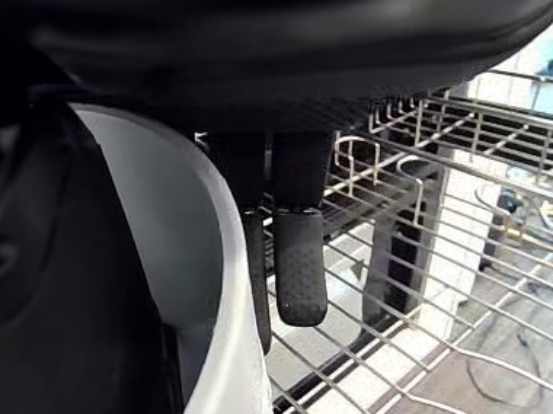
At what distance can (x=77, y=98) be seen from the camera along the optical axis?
68 mm

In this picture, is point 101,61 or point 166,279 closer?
point 101,61

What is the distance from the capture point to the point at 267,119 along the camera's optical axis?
0.390ft

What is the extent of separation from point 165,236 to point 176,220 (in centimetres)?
2.3

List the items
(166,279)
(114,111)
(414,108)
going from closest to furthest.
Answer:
1. (114,111)
2. (166,279)
3. (414,108)

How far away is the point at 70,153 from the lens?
6.5 cm

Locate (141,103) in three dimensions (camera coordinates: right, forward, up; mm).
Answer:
(-25, 78, 19)

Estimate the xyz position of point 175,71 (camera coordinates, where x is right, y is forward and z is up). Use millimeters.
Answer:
(-15, 62, 20)

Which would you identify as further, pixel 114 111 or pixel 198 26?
pixel 114 111

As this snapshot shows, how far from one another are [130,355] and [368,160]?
1.428 feet

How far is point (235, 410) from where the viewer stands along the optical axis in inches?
2.47

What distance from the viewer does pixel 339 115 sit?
11.9 centimetres

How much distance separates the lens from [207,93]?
0.07m

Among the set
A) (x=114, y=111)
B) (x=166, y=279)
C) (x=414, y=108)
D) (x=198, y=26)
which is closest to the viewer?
(x=198, y=26)

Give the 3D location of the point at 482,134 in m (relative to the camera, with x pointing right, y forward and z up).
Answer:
(0.235, 0.532, 0.085)

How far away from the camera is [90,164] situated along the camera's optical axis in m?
0.07

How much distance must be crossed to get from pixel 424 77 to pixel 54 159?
61 millimetres

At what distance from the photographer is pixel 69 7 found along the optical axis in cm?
5.0

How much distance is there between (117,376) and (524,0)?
9.1cm

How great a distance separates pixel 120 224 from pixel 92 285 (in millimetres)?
12

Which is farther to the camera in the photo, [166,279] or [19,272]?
[166,279]

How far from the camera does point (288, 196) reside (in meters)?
0.14
